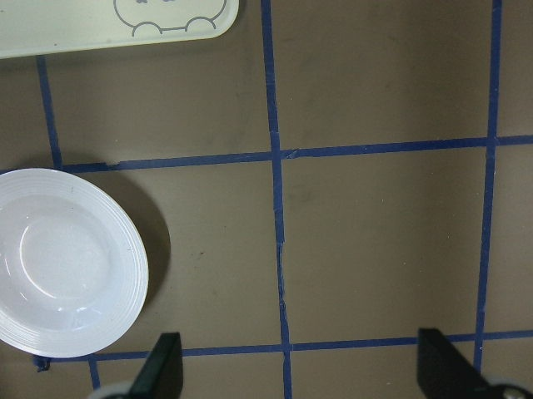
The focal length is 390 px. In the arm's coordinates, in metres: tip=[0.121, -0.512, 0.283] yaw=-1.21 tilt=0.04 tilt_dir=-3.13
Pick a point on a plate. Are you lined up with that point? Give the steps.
Plate: pixel (75, 263)
Spot straight below the gripper: (282, 213)
Error right in the picture ≈ -0.246 m
Error up in the picture ≈ -0.055 m
Picture right, in the arm's axes = (cos(yaw), sin(yaw)) = (cos(-1.21), sin(-1.21)) = (0.353, -0.936)
Picture up, in the arm's axes = (-sin(yaw), cos(yaw)) = (0.936, 0.353)
Move = error right × picture right + error up × picture up = -0.246 × (0.353, -0.936) + (-0.055) × (0.936, 0.353) = (-0.138, 0.211) m
Target = tip + move = (0.121, -0.512) + (-0.138, 0.211) = (-0.017, -0.301) m
Distance to move = √((-0.138)² + 0.211²) = 0.252 m
Lined up (within 0.02 m)? 0.252 ≥ 0.02, so no
